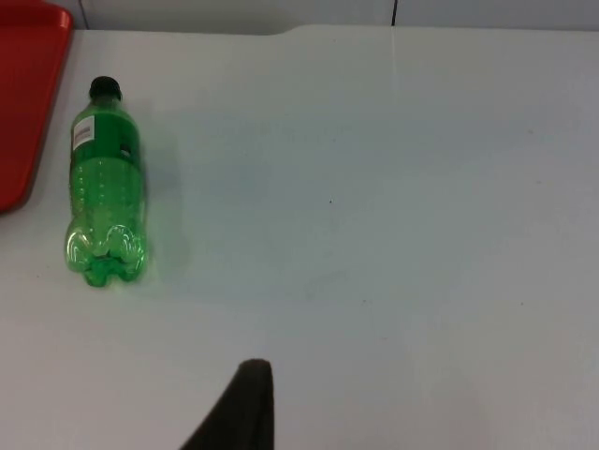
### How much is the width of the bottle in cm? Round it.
6 centimeters

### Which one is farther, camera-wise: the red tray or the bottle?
The red tray

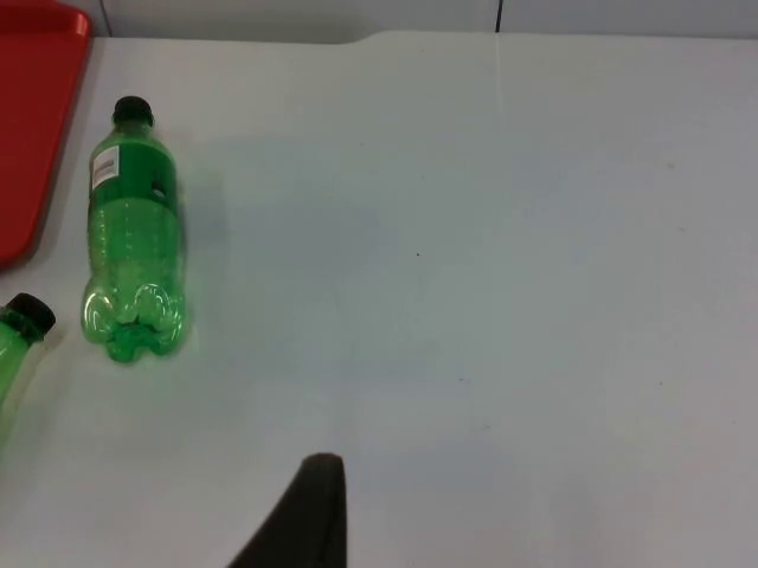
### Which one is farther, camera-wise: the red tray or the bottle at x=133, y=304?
The red tray

